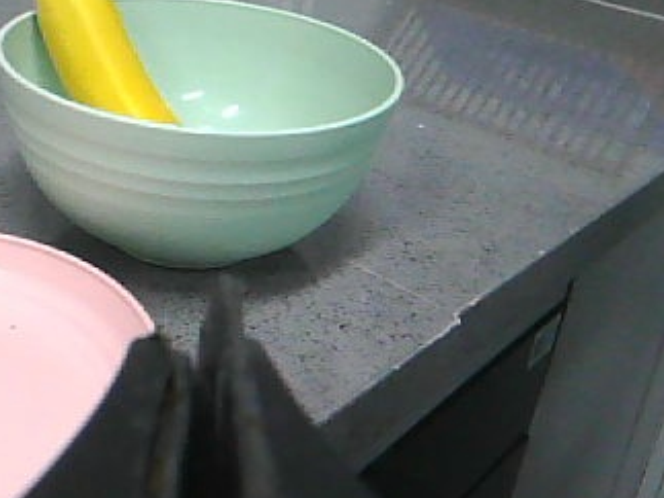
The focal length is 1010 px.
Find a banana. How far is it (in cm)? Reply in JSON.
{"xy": [93, 52], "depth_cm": 50.5}
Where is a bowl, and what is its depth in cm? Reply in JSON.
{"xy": [280, 97], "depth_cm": 57.0}
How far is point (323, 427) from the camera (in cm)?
40.1
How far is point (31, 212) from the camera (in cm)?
53.2
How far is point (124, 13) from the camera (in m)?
0.569
